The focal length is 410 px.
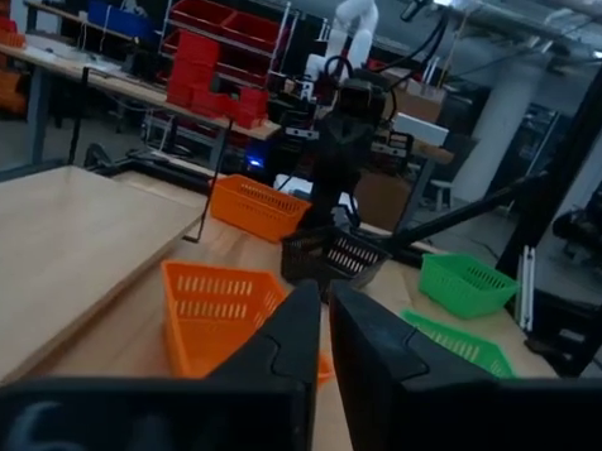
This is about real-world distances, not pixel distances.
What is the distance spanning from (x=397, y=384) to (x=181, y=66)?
2.392 meters

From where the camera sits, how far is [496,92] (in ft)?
13.604

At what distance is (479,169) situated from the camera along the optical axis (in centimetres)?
431.6

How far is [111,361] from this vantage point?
31.0 cm

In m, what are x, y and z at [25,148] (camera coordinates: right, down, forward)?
(-2.118, -0.594, 3.081)

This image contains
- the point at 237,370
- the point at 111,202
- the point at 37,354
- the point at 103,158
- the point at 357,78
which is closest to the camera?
the point at 237,370

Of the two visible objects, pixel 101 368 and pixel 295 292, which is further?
pixel 101 368

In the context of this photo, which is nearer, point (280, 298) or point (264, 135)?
point (280, 298)

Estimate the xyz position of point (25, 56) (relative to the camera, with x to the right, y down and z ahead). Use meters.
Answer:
(-1.518, -0.935, 2.209)

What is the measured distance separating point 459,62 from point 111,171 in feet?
13.790

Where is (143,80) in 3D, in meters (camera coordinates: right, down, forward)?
(-1.060, -0.977, 2.726)

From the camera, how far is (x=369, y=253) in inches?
25.03

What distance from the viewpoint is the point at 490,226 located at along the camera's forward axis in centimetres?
420.1

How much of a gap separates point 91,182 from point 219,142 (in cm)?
220.5

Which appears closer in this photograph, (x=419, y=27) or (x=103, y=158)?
(x=103, y=158)

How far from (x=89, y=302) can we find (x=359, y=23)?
220.6cm

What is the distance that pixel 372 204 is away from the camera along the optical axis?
2.552 meters

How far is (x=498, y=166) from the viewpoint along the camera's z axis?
168.93 inches

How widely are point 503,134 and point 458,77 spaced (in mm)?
744

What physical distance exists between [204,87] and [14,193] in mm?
1948

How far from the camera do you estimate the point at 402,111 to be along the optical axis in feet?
8.523

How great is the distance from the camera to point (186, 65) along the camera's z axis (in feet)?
7.174

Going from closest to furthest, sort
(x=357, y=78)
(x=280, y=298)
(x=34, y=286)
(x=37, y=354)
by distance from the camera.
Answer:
(x=37, y=354)
(x=34, y=286)
(x=280, y=298)
(x=357, y=78)
